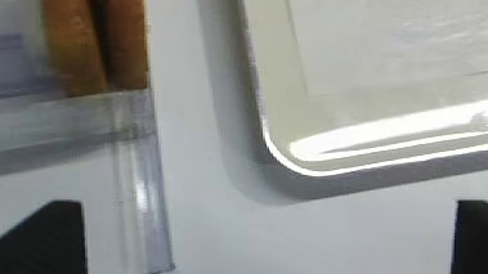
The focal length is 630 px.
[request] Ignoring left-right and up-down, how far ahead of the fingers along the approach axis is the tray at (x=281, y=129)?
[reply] 8.4 in
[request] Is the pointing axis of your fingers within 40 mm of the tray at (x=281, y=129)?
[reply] no
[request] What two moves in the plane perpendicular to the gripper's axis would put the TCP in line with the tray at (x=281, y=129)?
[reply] right by 0.3 in / down by 2.8 in
